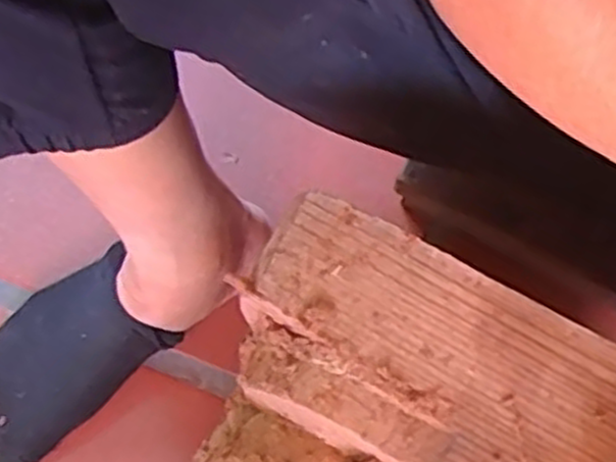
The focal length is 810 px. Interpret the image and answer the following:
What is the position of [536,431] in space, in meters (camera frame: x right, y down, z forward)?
(0.068, 0.060, 0.243)

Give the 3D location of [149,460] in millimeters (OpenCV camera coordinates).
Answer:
(-103, 148, 513)

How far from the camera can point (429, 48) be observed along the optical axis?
0.300 meters

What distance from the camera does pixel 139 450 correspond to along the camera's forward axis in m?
0.514

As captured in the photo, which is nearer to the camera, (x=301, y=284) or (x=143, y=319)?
(x=301, y=284)

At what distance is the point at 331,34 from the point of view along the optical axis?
11.06 inches

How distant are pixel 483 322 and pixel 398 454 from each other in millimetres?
48

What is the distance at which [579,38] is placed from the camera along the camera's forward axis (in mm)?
220

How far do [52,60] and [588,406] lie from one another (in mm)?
197

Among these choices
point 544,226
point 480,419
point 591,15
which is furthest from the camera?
point 544,226

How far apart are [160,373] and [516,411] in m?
0.330

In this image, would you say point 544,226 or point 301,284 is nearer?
point 301,284

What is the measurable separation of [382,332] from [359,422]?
2.8 centimetres

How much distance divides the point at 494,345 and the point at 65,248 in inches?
14.72

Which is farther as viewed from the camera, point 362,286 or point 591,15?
point 362,286

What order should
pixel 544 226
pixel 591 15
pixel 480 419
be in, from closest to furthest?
1. pixel 591 15
2. pixel 480 419
3. pixel 544 226

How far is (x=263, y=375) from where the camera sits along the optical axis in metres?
0.267

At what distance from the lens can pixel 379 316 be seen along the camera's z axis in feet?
0.825

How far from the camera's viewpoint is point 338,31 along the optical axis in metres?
0.281

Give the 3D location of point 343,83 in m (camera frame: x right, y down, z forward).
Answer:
(0.013, -0.054, 0.307)

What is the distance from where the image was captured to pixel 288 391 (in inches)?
10.03

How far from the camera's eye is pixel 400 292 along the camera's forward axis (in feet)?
0.835

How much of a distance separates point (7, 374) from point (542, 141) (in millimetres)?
347
